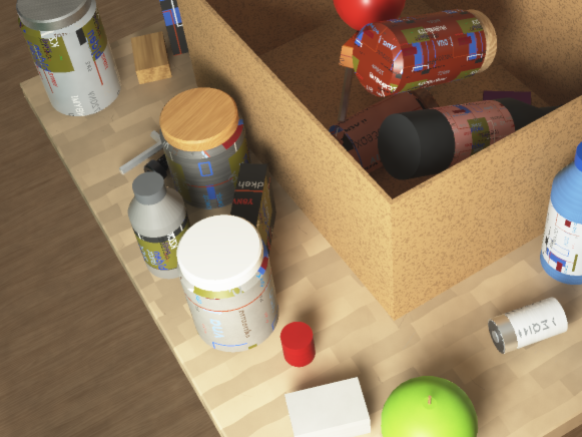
Could you check which is nearer to the camera, the bottle near (449, 134) or the hex key near (143, 154)? Answer: the bottle
Could you check which is nearer to the camera, the surface at (375, 127) or the surface at (61, 194)? Answer: the surface at (375, 127)
Could you check which is nearer to the camera, the surface at (505, 213) or the surface at (67, 358)? Answer: the surface at (505, 213)
